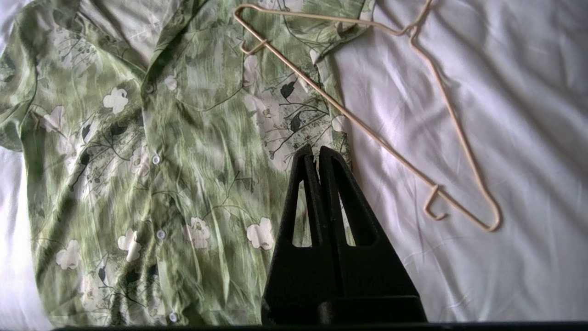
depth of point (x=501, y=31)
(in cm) About 31.9 centimetres
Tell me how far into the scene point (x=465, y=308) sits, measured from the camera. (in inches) About 12.5 inches
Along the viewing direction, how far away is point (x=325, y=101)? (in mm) About 365 millimetres
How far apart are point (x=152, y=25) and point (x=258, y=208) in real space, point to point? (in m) About 0.316 metres
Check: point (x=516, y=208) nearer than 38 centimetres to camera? Yes
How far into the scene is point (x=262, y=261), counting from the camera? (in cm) About 36.5 centimetres
